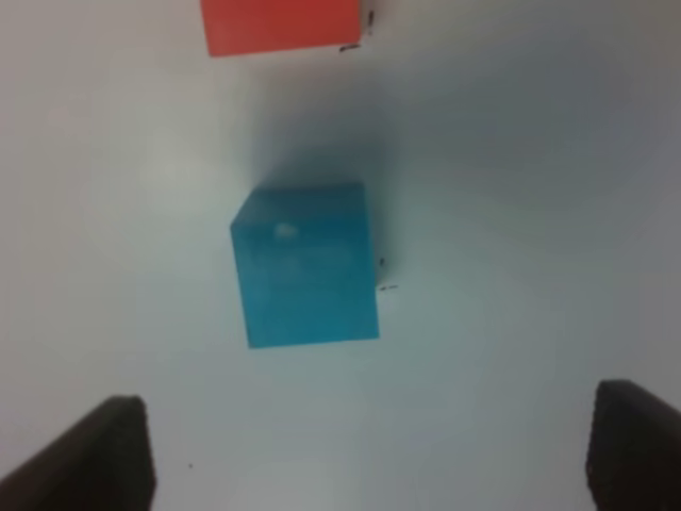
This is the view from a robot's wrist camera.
Question: Is the 0.018 m finger gap too small to fit the blue block at (303,254)?
Answer: yes

Question: When the red block at (239,26) is moved to the blue block at (303,254), is the motion up or down in the image?
Answer: down

